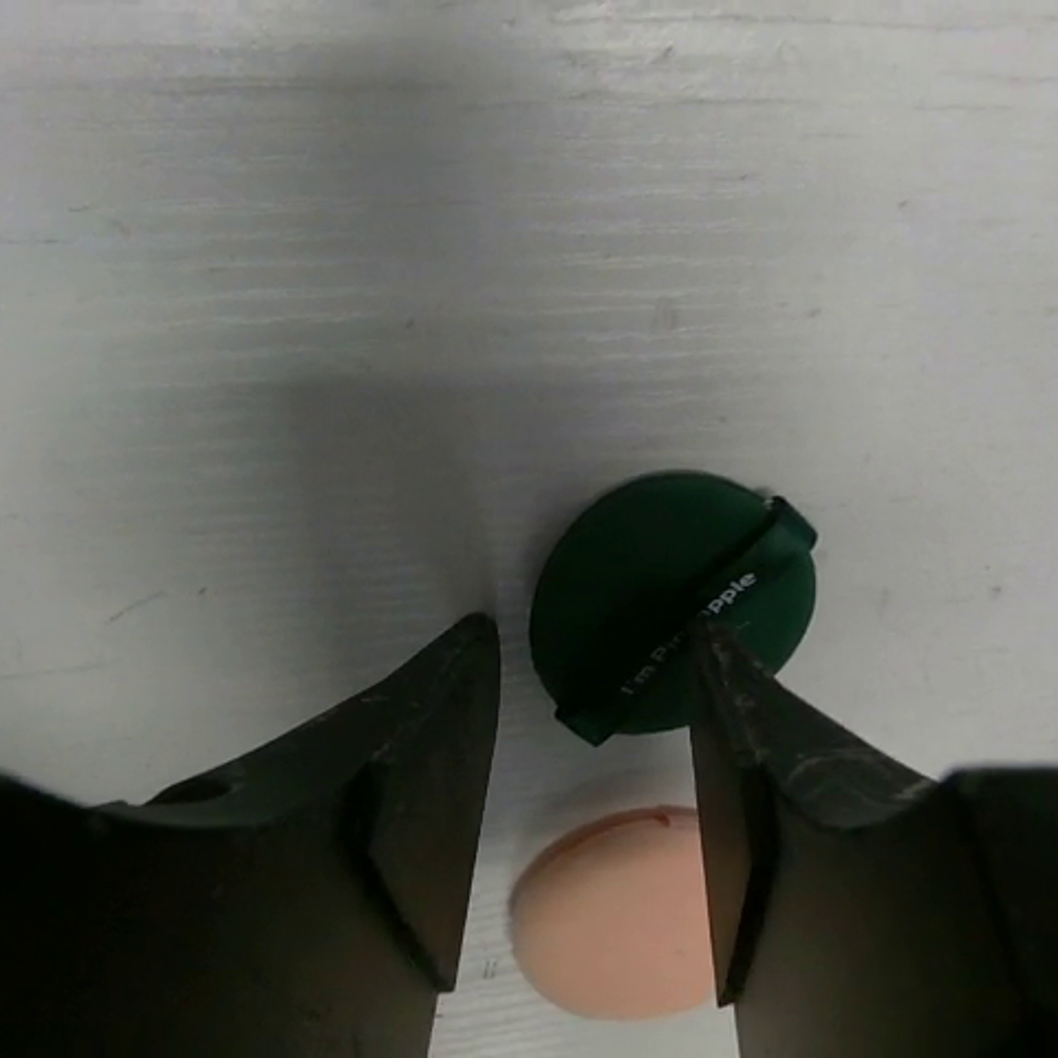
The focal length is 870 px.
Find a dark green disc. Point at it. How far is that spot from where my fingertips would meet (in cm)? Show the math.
Where the fingertips would meet: at (591, 635), depth ~ 14.9 cm
Dark green disc: at (673, 583), depth ~ 14.4 cm
Forward = object depth - fingertip depth = 14.4 - 14.9 = -0.5 cm
Right of the fingertips ~ 1.4 cm
Down from the fingertips ~ -0.9 cm
Distance = sqrt(forward**2 + right**2 + down**2) = sqrt((-0.5)**2 + 1.4**2 + (-0.9)**2) = 1.7 cm
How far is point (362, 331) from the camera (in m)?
0.12
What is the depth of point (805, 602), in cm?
15.3
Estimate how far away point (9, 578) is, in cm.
12.7
